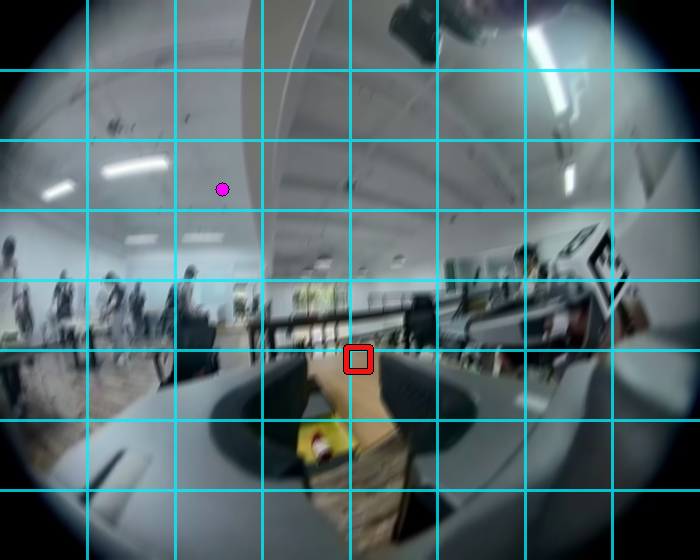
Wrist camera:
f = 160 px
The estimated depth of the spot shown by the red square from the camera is 41.6 in.
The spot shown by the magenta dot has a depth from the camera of 120.9 in.
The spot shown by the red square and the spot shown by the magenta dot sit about 178.5 in from each other.
